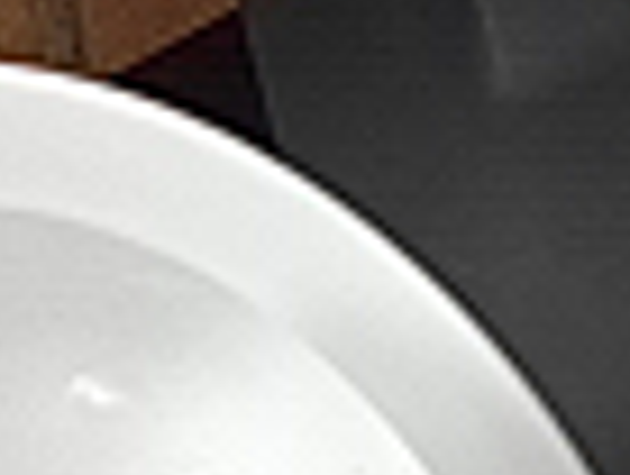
### From the camera, how far is the large white bowl at [105, 424]? Tell me briefly.
Looks like 16.5 cm.

### Estimate the distance that separates the large white bowl at [105, 424] and pixel [241, 196]. Tell me briefly.
Straight line: 6.5 cm.

### Let me know the depth of pixel [260, 369]. Tell me briefly.
About 15.4 cm.

### Estimate the camera's range to pixel [50, 342]. Tell me briefly.
Roughly 16.1 cm.

### Give me the depth of pixel [534, 306]. Tell me briefly.
Roughly 39.8 cm from the viewpoint.

### Can you see whether pixel [278, 461] or pixel [95, 150] is farther from the camera? Answer in a sentence.
Pixel [278, 461] is deeper.

